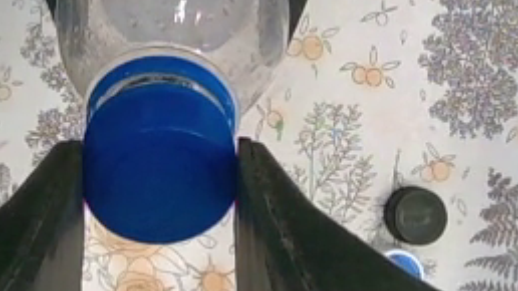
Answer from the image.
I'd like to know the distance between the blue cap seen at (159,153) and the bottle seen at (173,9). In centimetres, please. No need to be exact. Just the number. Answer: 4
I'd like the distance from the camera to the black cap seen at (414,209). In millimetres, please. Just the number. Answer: 404
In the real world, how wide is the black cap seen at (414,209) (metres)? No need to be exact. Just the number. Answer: 0.03
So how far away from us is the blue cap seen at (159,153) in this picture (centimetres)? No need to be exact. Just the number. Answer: 14
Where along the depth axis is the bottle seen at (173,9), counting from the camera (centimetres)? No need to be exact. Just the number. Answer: 17
